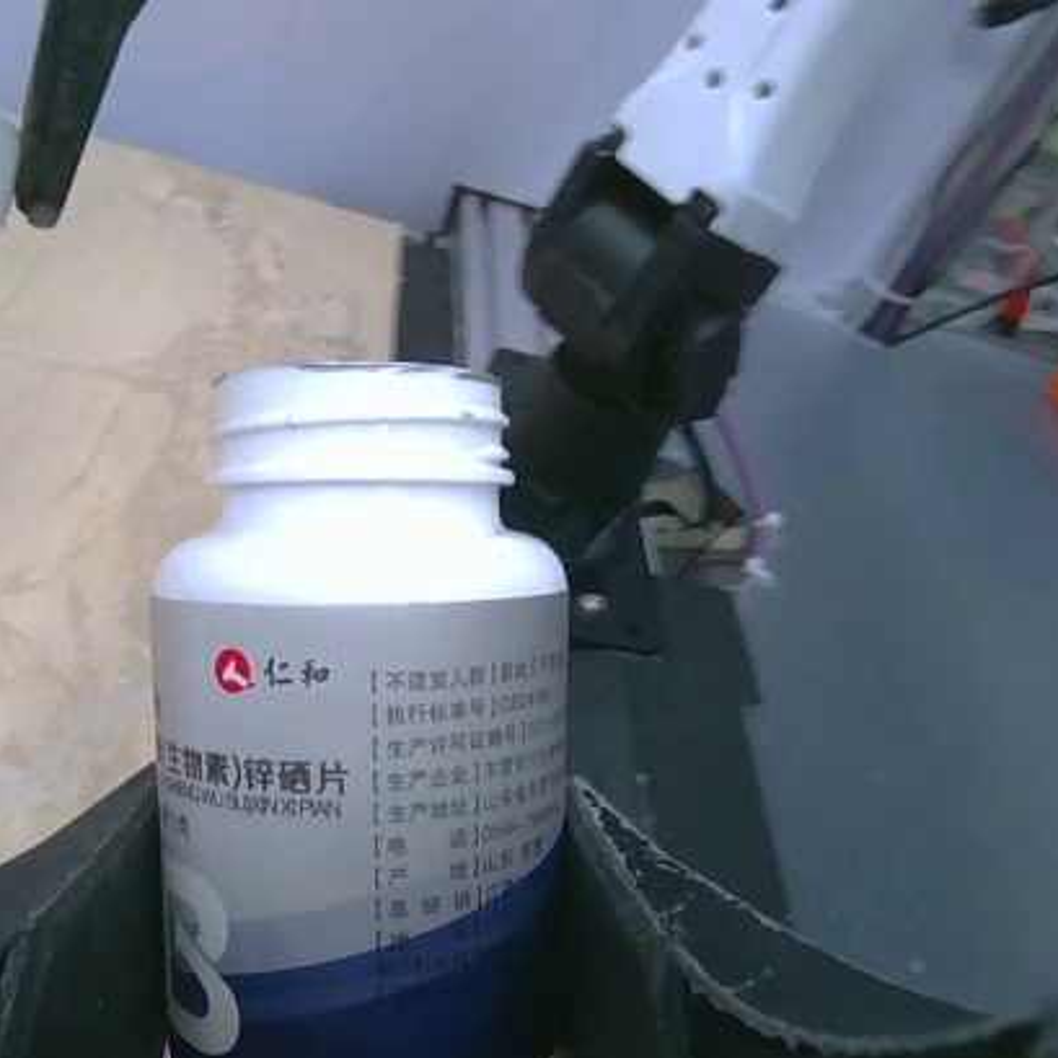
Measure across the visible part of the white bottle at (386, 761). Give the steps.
Physical size ≈ 4.7 cm
Edge pixels: (159, 761), (562, 761)
Size in pixels = 562 - 159 = 403 px
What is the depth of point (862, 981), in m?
0.078
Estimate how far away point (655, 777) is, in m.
0.375
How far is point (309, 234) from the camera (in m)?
0.584
